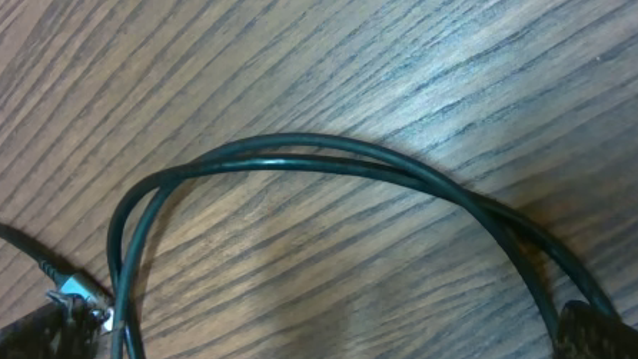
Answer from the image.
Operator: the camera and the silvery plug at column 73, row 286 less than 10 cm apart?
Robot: no
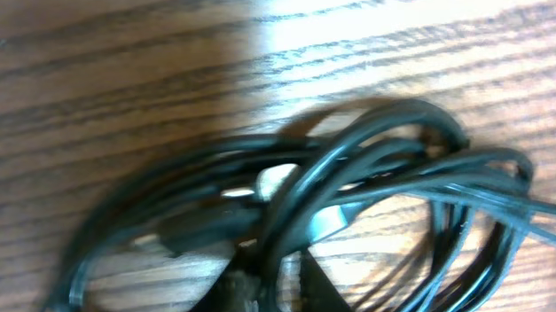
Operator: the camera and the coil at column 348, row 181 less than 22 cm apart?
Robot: yes
